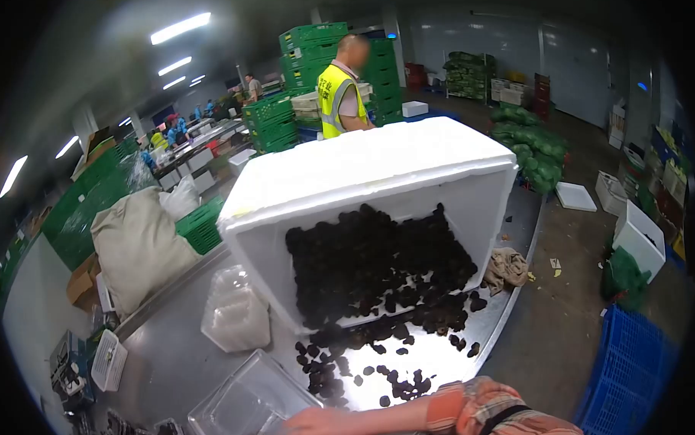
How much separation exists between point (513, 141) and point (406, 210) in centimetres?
244.1

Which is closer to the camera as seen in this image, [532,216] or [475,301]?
[475,301]

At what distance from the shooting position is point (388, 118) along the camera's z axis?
3.003 meters

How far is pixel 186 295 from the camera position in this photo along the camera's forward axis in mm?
844

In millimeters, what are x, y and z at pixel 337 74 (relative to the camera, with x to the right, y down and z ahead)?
(-57, -830, 1180)

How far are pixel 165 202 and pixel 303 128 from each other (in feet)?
5.448

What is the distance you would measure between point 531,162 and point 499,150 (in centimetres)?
224.5

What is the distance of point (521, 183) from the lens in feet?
6.420

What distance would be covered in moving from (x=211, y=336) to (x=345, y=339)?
1.271 feet

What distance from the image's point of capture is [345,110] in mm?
1216

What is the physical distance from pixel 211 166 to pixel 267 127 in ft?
7.673

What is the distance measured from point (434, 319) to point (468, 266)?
18.7 centimetres

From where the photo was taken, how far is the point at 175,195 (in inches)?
78.23

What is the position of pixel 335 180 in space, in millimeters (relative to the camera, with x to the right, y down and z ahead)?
(-19, -61, 385)

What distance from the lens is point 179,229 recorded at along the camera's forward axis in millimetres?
1776

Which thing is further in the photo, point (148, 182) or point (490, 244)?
point (148, 182)

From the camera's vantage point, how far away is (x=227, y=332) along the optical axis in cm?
53.3

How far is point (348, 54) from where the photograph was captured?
111.6 cm

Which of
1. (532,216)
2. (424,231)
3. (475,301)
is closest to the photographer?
(475,301)

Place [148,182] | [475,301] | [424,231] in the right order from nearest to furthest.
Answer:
1. [475,301]
2. [424,231]
3. [148,182]

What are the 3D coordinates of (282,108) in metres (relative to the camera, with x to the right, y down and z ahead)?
(-0.572, -0.962, 1.849)

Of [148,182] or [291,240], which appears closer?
[291,240]

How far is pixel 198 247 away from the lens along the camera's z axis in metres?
1.744
